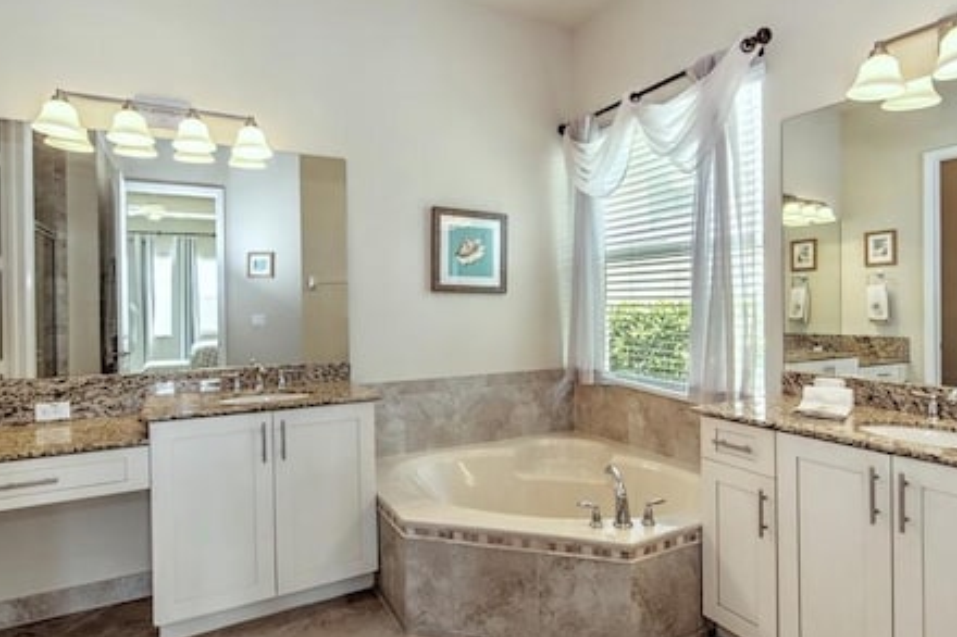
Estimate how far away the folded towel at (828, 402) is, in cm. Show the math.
Endpoints: (800, 399), (854, 404)
Actual size ≈ 18.7 cm
Size in pixels = √((854 − 800)² + (404 − 399)²) = 54 px
Focal length ≈ 600 px
Distance = focal length × actual size ÷ size in pixels = 600 × 18.7 ÷ 54 = 207.8 cm
